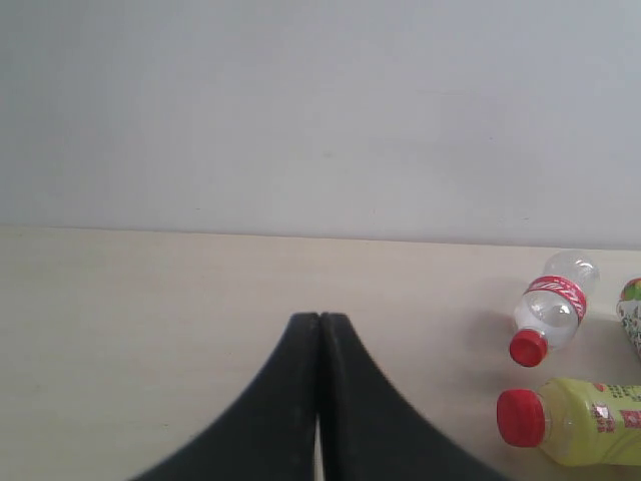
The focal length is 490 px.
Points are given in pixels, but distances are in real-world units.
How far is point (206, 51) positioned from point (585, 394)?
0.519 meters

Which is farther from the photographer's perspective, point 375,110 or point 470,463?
point 375,110

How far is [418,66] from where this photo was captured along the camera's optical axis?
64.2 centimetres

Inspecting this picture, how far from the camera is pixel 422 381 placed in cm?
45.4

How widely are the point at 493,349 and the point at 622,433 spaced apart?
161 millimetres

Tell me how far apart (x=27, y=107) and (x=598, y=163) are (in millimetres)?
785

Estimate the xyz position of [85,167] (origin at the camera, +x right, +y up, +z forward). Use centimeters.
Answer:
(-29.7, 6.4, 63.5)

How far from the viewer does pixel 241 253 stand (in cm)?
64.7

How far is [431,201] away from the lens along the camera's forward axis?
2.412 ft

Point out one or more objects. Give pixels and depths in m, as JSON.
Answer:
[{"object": "red cap", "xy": [521, 418], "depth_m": 0.371}]

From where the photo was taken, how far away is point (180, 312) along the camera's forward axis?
1.682 ft

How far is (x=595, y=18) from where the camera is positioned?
650mm

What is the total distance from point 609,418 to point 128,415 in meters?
0.355

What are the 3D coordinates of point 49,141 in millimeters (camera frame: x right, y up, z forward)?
(-332, 94, 615)

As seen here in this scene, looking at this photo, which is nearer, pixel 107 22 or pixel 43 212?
pixel 107 22

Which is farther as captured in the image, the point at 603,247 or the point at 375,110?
the point at 603,247

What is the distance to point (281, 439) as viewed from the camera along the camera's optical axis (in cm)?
6.8

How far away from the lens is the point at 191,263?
0.609 metres
